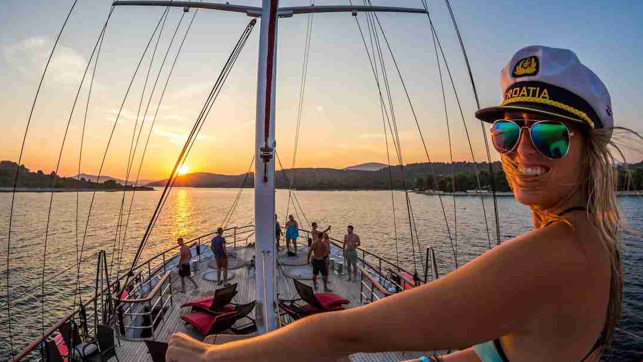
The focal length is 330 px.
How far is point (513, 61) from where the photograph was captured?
1058mm

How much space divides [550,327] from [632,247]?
41063 millimetres

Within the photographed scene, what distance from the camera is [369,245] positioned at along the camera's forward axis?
121 ft

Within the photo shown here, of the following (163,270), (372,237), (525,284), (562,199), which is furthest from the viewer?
(372,237)

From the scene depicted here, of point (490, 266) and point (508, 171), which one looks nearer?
point (490, 266)

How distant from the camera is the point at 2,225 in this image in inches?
1911

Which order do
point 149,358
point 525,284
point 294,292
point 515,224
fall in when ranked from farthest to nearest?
point 515,224
point 294,292
point 149,358
point 525,284

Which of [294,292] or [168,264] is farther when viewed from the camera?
[168,264]

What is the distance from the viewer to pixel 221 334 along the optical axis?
140 inches

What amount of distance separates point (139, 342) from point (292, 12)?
746cm

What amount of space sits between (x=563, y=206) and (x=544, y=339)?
356 mm

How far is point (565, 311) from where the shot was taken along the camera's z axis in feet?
2.55

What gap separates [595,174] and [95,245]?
44.6 m

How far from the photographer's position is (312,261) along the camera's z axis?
10229 millimetres

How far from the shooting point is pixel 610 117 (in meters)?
0.96

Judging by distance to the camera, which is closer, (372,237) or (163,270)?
(163,270)

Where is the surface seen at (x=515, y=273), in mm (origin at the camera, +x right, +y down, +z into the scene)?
(395, 191, 690)

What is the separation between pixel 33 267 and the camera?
995 inches

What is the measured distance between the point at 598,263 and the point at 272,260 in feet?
16.2

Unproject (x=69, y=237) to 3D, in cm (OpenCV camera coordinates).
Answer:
(-3290, 743, 4193)

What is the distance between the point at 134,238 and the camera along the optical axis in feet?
140

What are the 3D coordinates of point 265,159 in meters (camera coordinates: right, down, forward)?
(-0.93, -0.34, 5.42)

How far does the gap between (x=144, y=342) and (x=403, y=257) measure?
25653 mm
